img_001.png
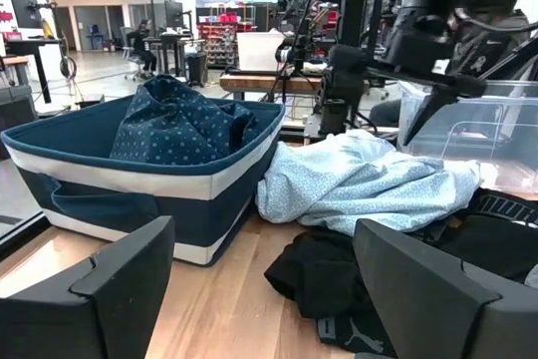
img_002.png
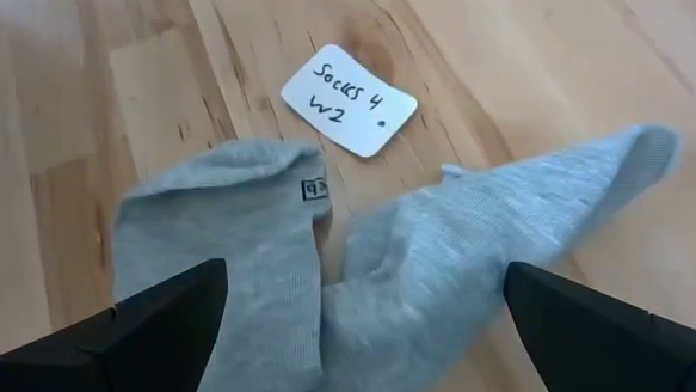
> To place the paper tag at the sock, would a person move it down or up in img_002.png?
Down
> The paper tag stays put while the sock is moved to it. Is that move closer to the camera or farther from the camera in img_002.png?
Farther
